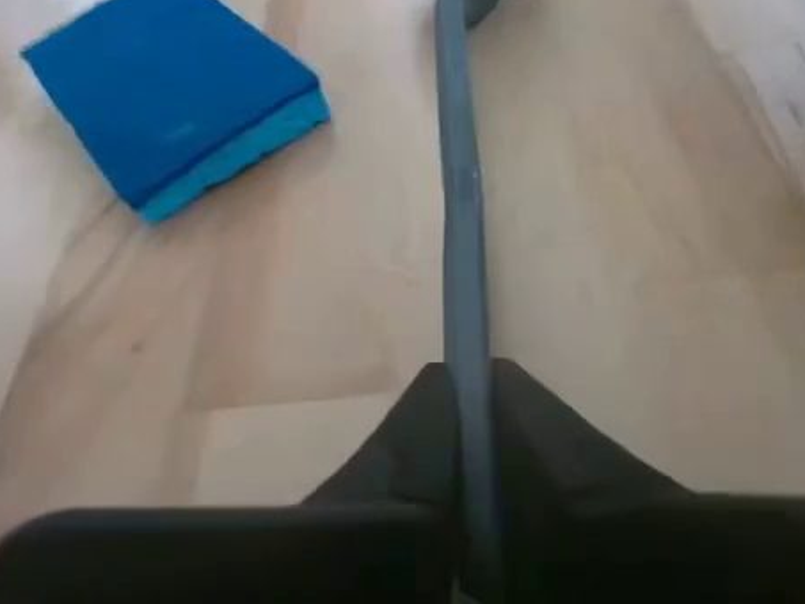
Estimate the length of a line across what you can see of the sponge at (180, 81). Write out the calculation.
Real span ≈ 6.3 cm
Endpoints: (82, 142), (260, 33)
Span in the image = √((260 − 82)² + (142 − 33)²) = 209 px
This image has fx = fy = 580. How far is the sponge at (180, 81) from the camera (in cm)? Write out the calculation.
Depth = focal length × real span ÷ span in the image = 580 × 6.3 ÷ 209 = 17.5 cm
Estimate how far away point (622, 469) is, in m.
0.07
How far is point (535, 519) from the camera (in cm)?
7.1
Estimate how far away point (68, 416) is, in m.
0.13
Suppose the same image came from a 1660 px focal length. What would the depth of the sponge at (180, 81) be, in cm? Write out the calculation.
Depth = focal length × real span ÷ span in the image = 1660 × 6.3 ÷ 209 = 50.0 cm
